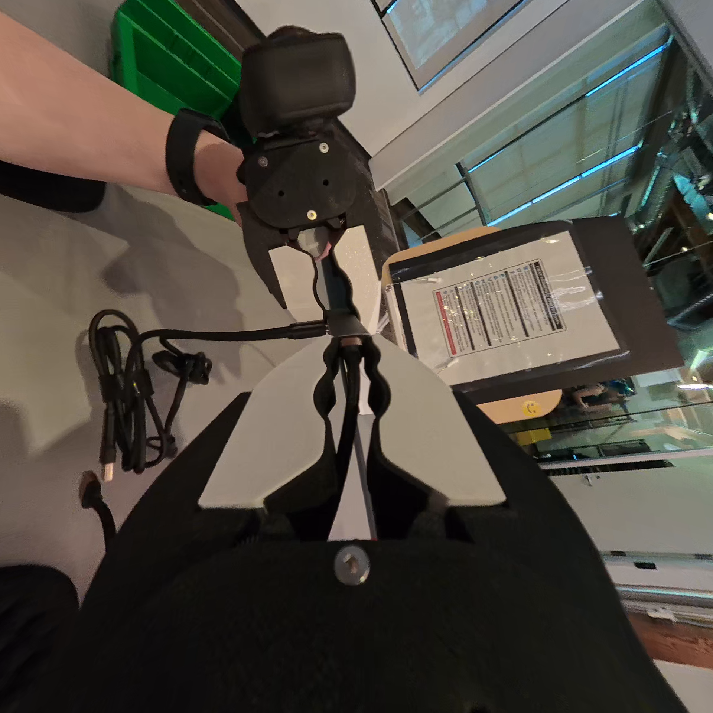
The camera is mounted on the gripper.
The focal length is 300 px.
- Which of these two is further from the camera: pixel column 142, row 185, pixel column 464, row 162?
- Pixel column 464, row 162.
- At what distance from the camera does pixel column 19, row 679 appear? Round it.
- 0.2 m.
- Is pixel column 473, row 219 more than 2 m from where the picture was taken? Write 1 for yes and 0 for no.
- 1
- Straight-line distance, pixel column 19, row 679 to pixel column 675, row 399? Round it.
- 6.3 m.
